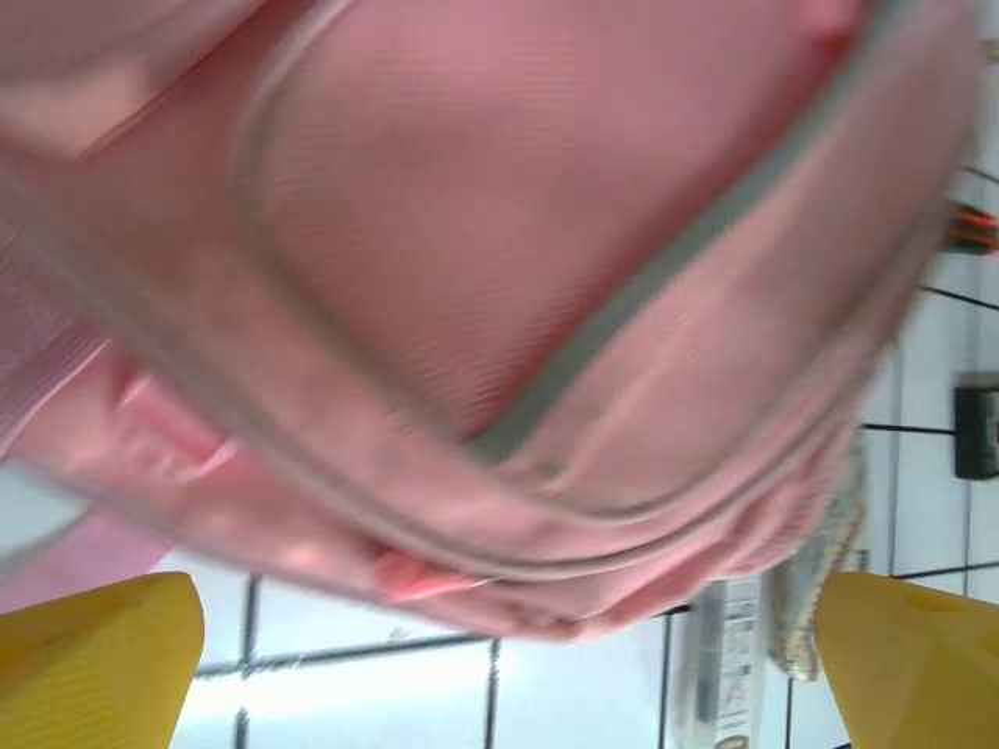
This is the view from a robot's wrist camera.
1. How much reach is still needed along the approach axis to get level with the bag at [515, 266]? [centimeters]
7.1
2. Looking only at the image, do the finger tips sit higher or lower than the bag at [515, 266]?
Lower
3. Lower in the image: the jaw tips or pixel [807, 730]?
Pixel [807, 730]
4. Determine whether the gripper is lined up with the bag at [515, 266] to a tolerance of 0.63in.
No
